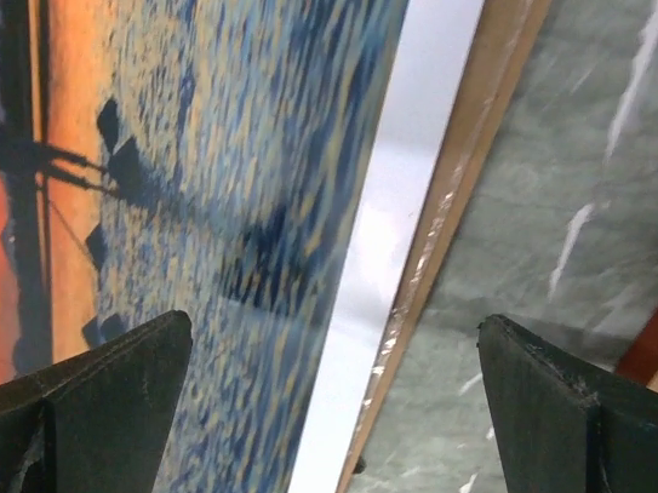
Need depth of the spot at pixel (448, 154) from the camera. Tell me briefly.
About 13.0 centimeters.

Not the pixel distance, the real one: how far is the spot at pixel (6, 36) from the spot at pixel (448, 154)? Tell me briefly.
~12.7 centimeters

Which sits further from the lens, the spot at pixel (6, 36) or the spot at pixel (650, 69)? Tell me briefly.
Farther: the spot at pixel (6, 36)

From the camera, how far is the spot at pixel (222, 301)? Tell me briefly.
16.7 centimeters from the camera.

